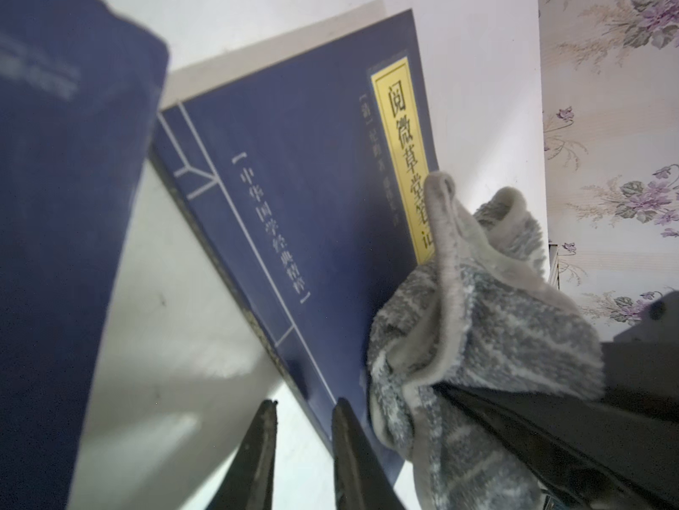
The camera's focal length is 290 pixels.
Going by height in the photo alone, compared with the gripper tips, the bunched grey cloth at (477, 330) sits higher.
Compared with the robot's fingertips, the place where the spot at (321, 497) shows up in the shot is lower.
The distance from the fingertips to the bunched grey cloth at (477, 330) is 74 mm.
